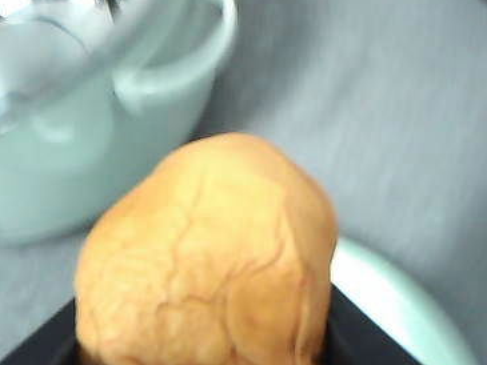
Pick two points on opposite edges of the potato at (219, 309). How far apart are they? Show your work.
True size ~ 4.0 cm
Edge pixels: (78, 309), (327, 309)
Size in pixels = 327 - 78 = 249 px
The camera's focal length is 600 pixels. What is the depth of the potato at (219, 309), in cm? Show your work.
Distance from the camera = focal length * true size / size in pixels = 600 * 4.0 / 249 = 9.6 cm
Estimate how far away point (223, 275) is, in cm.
9.0
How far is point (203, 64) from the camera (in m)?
0.26
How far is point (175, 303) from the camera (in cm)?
8.8
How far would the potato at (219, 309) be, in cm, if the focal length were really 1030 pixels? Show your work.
Distance from the camera = focal length * true size / size in pixels = 1030 * 4.0 / 249 = 16.5 cm
